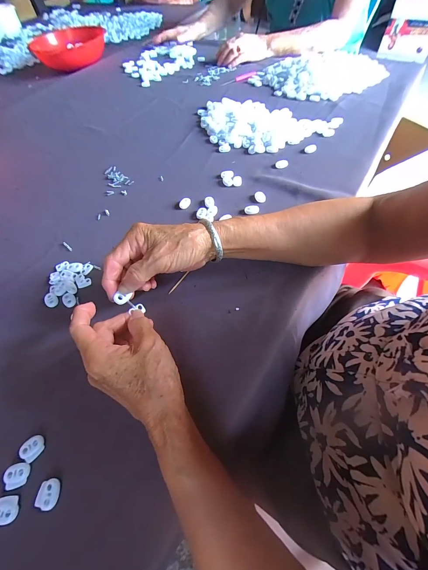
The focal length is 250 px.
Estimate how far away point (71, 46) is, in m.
0.760
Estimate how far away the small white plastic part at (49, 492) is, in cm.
22.8
